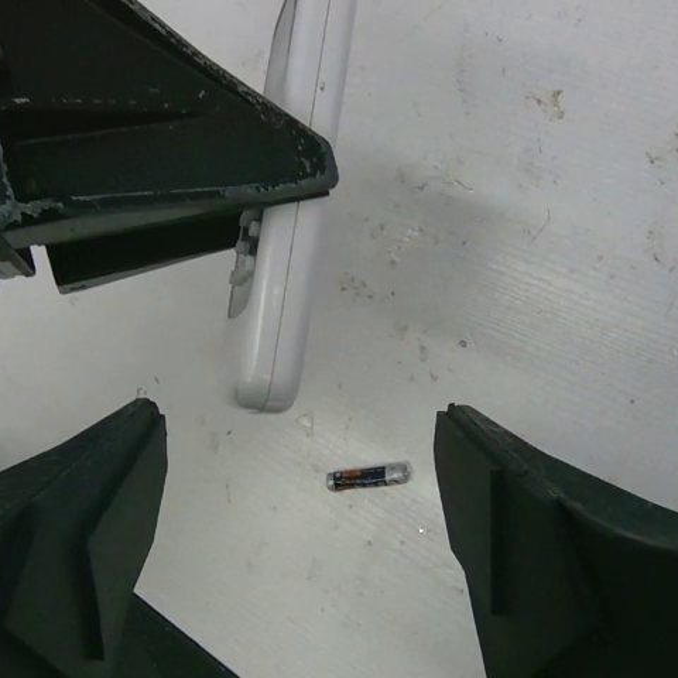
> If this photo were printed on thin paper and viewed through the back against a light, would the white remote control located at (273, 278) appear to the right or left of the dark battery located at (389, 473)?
Right
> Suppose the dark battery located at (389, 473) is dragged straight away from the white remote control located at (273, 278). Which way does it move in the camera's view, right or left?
Right
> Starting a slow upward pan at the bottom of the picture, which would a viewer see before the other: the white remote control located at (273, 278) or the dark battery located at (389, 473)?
The dark battery
